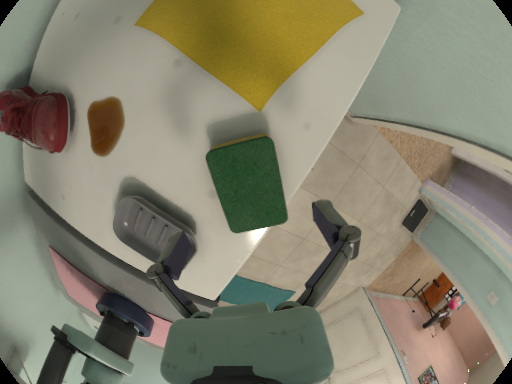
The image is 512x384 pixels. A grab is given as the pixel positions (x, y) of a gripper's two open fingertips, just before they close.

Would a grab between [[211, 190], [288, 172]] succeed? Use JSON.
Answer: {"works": true}

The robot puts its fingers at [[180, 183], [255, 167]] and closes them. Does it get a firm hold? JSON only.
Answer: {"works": false, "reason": "finger_hits_object"}

